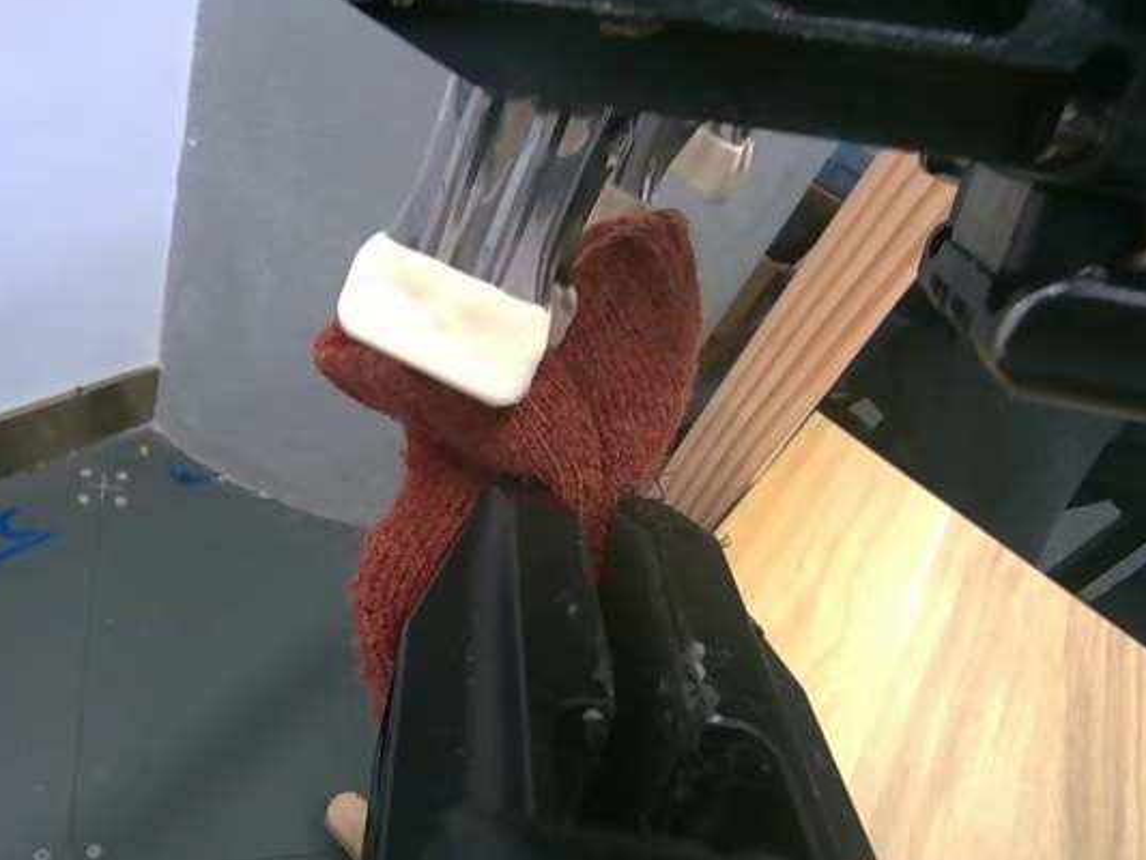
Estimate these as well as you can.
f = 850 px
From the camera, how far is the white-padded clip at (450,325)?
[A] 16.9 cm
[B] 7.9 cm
[B]
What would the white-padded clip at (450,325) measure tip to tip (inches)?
0.8 in
